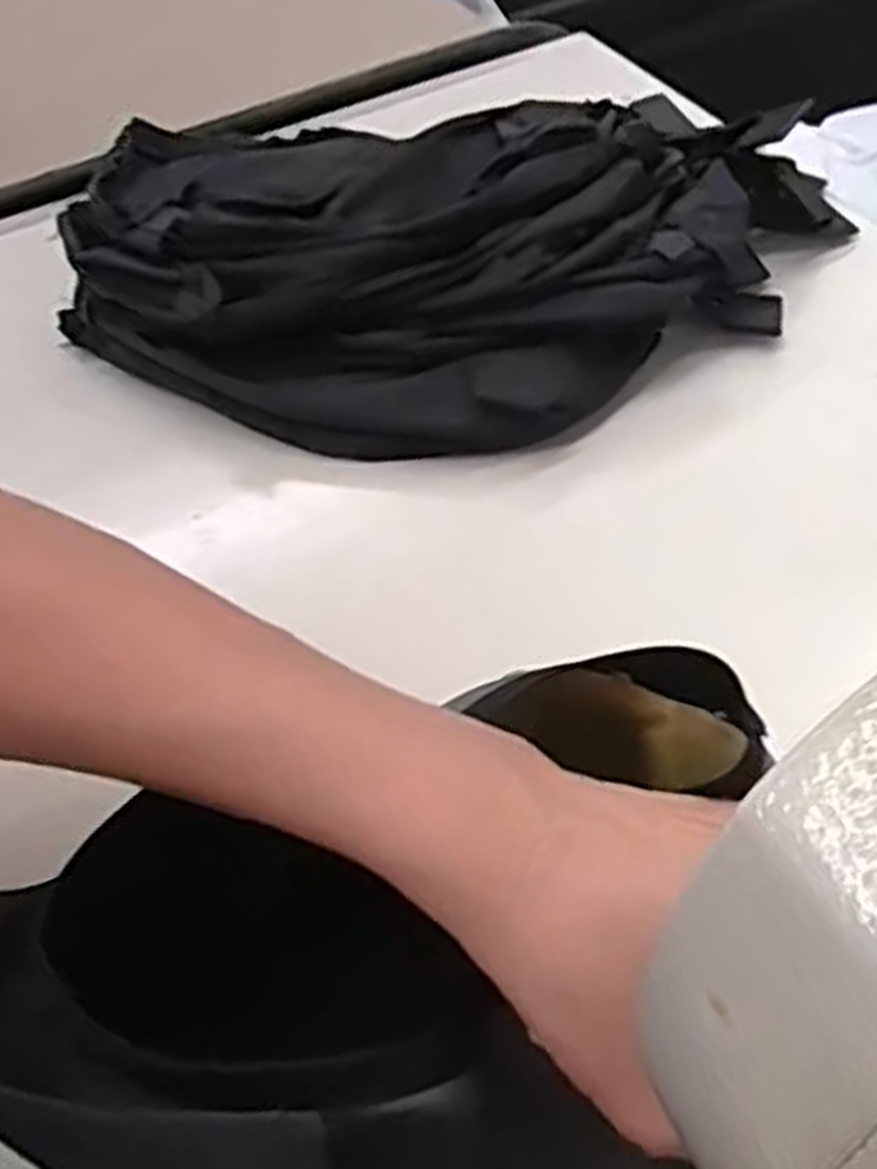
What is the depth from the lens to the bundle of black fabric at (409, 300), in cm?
48.9
